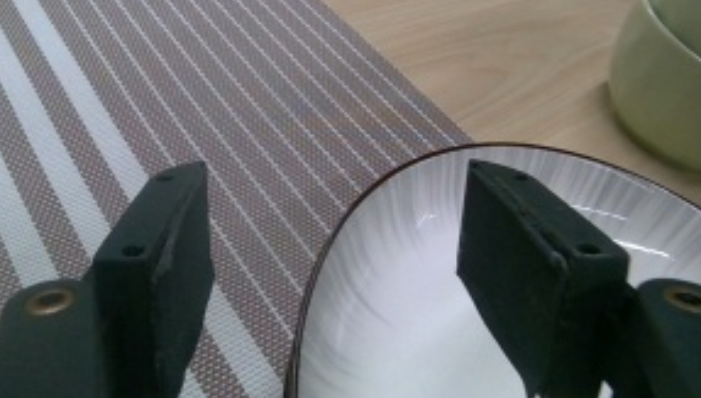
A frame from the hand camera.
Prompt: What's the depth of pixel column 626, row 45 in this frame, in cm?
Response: 28.8

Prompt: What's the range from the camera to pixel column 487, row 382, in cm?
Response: 18.2

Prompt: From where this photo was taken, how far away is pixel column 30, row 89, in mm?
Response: 213

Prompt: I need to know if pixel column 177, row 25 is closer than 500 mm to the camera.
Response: Yes.

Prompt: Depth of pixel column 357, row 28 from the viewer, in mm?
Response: 309

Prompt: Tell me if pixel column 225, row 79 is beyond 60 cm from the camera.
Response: No.

